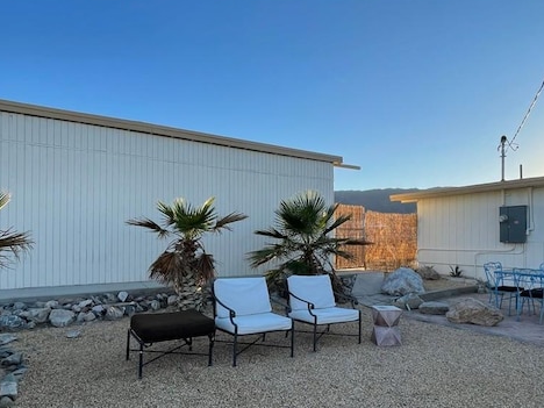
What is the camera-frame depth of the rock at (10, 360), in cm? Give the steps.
Edges: (0, 362), (23, 359)
True size parallel to the image plane: about 23.4 cm
Size in pixels = sqrt((23 - 0)^2 + (362 - 359)^2) = 23 px
Focal length: about 390 px
Depth = focal length * true size / size in pixels = 390 * 23.4 / 23 = 396.8 cm
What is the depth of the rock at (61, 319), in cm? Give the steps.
Edges: (48, 318), (74, 318)
True size parallel to the image plane: about 38.5 cm
Size in pixels = 74 - 48 = 26 px
Depth = focal length * true size / size in pixels = 390 * 38.5 / 26 = 577.5 cm
